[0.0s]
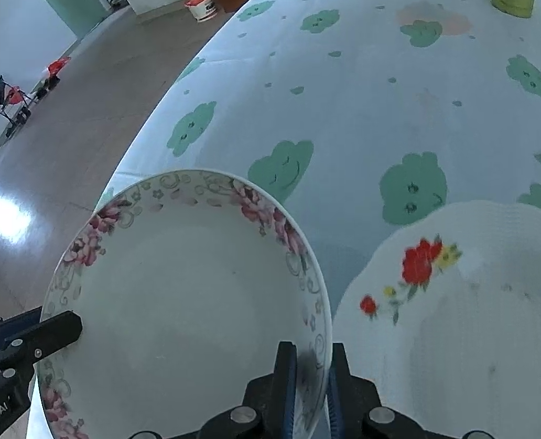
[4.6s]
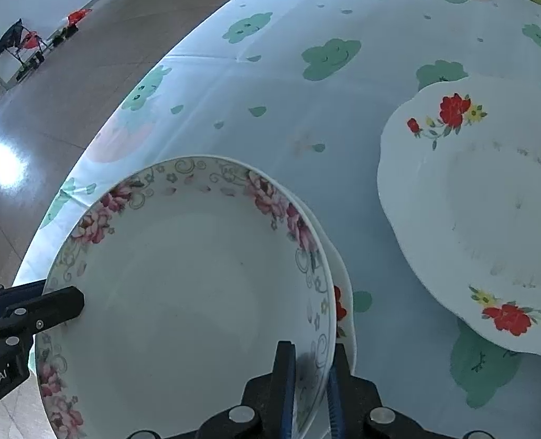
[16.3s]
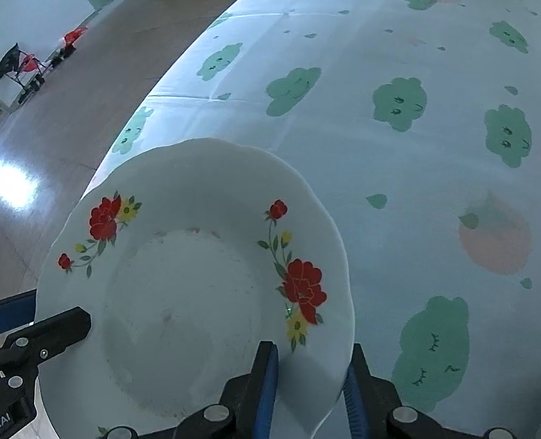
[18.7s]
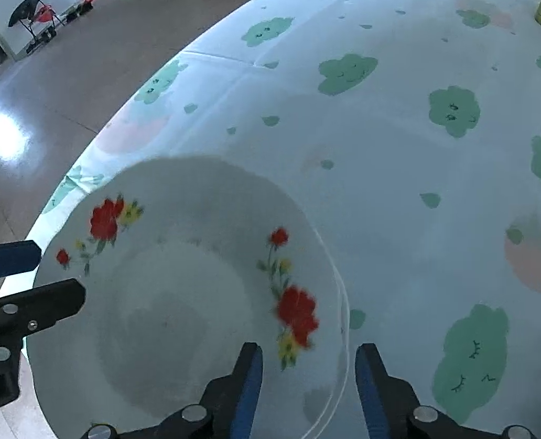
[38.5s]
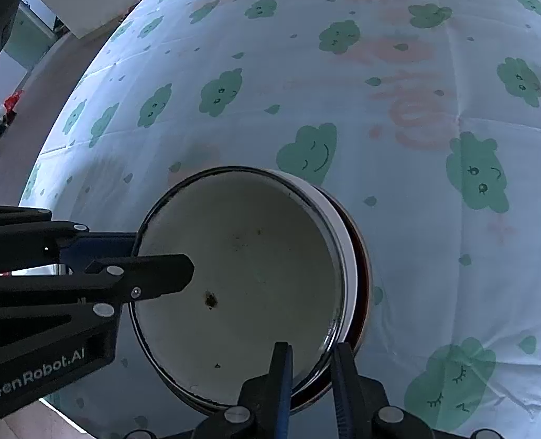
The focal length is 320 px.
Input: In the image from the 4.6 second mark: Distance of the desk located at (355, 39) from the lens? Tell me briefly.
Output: Close to 25.7 centimetres.
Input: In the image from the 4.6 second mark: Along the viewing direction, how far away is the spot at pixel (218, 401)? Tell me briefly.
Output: 13.2 centimetres from the camera.
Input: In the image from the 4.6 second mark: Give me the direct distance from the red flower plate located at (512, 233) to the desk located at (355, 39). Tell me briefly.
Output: About 21.4 centimetres apart.
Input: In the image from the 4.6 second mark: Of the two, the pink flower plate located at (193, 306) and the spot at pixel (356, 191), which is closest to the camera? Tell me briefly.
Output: the pink flower plate located at (193, 306)
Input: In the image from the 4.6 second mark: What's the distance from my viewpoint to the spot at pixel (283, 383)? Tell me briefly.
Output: It's 8.6 centimetres away.
